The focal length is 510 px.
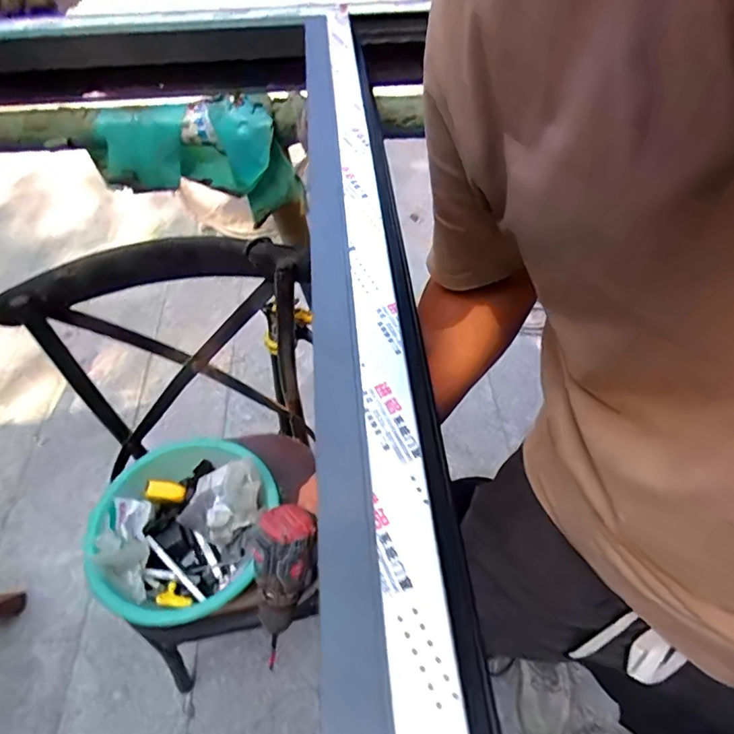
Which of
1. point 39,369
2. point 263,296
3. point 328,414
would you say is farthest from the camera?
point 39,369

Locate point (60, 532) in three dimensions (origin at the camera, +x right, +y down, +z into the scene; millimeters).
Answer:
(-926, 500, 1535)

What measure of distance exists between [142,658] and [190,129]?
1.271 meters

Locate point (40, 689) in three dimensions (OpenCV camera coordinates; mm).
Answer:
(-802, 792, 1243)

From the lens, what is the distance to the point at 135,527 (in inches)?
35.01

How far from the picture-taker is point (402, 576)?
0.210m

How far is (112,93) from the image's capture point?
70.8cm

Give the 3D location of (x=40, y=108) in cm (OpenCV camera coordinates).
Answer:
(-45.9, -36.3, 71.3)

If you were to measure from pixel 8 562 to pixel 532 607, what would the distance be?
1.538m

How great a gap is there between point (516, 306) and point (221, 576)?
69.7 cm

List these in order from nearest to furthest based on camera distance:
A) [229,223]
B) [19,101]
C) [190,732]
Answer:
1. [19,101]
2. [190,732]
3. [229,223]

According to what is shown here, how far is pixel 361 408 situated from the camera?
261mm

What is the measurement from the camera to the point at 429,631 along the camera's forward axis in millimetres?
197

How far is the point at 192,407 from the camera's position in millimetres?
1694

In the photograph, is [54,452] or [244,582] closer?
[244,582]

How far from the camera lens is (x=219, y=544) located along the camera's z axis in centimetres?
89.5

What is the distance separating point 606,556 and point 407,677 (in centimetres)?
30.4

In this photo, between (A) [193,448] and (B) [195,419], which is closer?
(A) [193,448]

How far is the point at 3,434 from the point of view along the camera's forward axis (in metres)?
1.859

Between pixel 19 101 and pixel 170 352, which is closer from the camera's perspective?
pixel 19 101

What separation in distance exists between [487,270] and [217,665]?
1.244 meters

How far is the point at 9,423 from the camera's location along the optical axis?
6.229 ft

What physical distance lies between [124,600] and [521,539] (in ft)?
2.087
